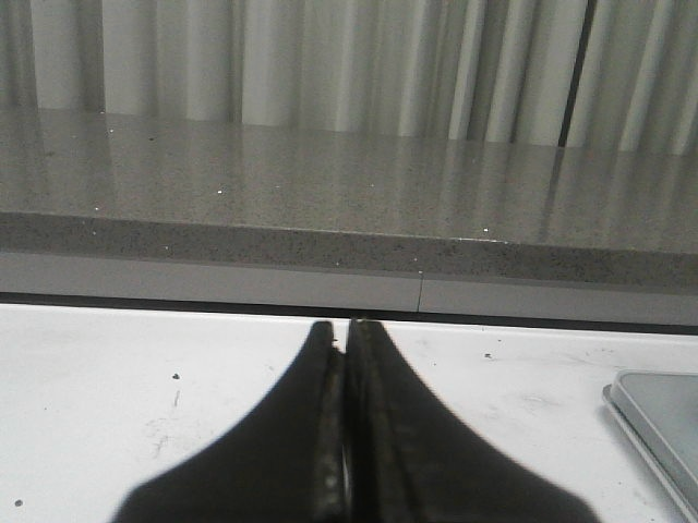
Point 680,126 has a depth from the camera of 113.5 cm.
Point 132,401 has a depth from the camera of 40.7 cm.
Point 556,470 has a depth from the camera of 37.3 cm.
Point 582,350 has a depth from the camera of 52.9 cm.
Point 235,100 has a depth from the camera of 111.4 cm.
